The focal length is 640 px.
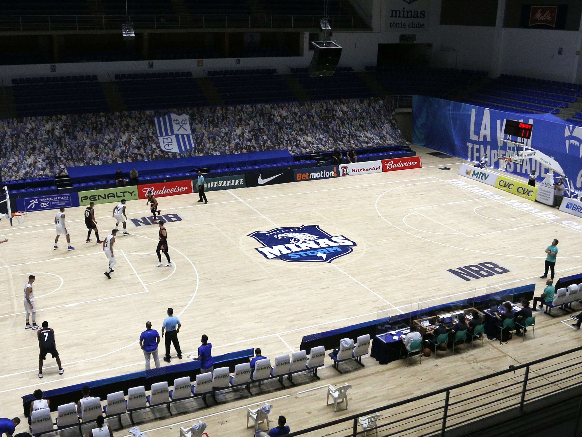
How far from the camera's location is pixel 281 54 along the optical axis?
38.6 m

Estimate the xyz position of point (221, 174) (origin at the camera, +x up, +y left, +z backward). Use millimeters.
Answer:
(1930, 3126, -28636)

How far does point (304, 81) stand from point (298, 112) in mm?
3132

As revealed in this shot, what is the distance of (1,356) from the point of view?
14.1 meters

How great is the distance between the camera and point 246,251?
68.8ft

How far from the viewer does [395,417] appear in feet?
39.2

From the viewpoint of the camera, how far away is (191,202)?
26880 mm

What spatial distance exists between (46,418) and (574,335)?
38.6ft

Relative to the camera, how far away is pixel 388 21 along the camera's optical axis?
40.9 m

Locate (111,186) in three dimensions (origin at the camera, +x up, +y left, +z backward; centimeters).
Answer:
(140, 783, -2766)

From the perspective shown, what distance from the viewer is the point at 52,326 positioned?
1564 cm

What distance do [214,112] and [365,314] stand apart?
20.3m

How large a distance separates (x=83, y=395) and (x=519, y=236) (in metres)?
16.5

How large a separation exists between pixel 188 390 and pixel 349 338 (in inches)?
155

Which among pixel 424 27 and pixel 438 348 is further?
pixel 424 27

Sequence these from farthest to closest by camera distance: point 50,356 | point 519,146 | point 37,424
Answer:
point 519,146, point 50,356, point 37,424

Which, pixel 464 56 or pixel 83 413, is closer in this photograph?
pixel 83 413

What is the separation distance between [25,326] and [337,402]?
26.8 ft

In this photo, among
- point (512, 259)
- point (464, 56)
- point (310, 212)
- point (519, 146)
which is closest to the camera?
point (512, 259)

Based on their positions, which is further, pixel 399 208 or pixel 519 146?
pixel 519 146

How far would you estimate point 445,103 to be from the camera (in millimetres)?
35704

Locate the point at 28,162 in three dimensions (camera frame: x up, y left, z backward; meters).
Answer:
(2.48, 11.75, -28.34)

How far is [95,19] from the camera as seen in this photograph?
32.5m
